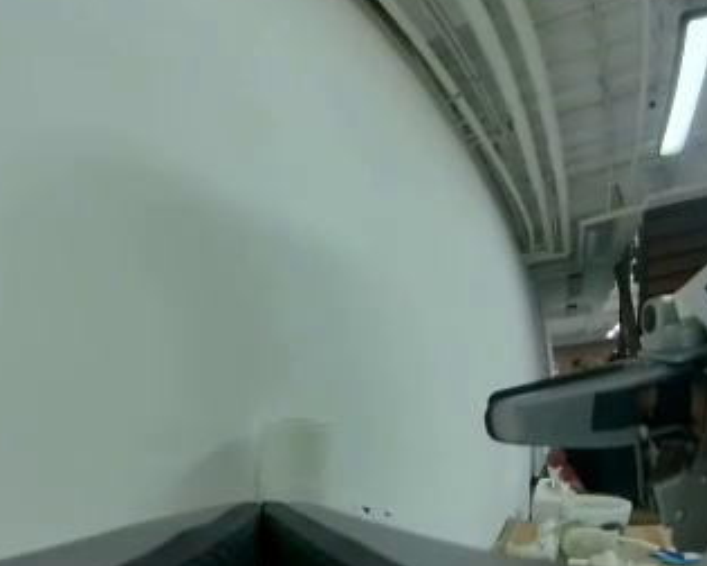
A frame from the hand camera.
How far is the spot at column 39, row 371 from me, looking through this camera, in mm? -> About 138 millimetres.
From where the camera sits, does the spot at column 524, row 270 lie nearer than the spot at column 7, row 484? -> No.
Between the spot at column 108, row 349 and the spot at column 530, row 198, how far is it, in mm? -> About 2932 millimetres.
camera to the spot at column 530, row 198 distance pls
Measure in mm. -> About 2597 millimetres.
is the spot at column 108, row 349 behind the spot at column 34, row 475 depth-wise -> Yes.
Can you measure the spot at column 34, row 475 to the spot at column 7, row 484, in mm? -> About 17 millimetres.
